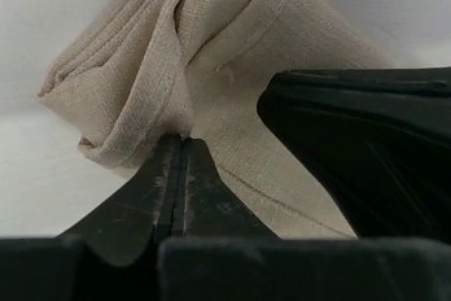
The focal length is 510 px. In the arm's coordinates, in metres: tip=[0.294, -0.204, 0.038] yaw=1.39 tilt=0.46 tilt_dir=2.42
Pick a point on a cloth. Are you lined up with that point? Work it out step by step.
Cloth: at (180, 57)
Going straight down, the gripper lands at: (166, 100)
Gap right in the image ≈ 0.000 m
Gap up in the image ≈ 0.027 m
Image right, in the arm's axes = (cos(yaw), sin(yaw)) = (cos(1.39), sin(1.39)) = (0.180, 0.984)
Image up, in the arm's axes = (-sin(yaw), cos(yaw)) = (-0.984, 0.180)
Move = gap right * image right + gap up * image up = 0.000 * (0.180, 0.984) + 0.027 * (-0.984, 0.180) = (-0.027, 0.005) m
New position = tip + move = (0.294, -0.204) + (-0.027, 0.005) = (0.267, -0.199) m
Length of the move = sqrt((-0.027)^2 + 0.005^2) = 0.027 m
Lined up (within 0.02 m)? 0.027 >= 0.02, so no
